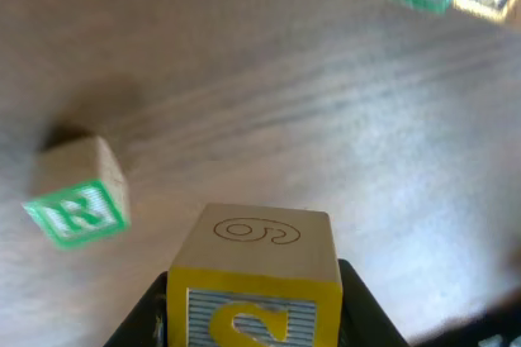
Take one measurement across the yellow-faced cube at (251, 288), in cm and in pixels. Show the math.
Real span ≈ 3.1 cm
Edges: (167, 288), (341, 288)
Span in pixels = 341 - 167 = 174 px
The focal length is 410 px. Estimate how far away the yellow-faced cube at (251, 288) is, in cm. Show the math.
Distance = focal length × real span / span in pixels = 410 × 3.1 / 174 = 7.3 cm
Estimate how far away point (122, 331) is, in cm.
6.7
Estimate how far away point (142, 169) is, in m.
0.195
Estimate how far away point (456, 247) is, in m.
0.317
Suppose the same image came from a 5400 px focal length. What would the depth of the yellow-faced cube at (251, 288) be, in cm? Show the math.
Distance = focal length × real span / span in pixels = 5400 × 3.1 / 174 = 96.2 cm
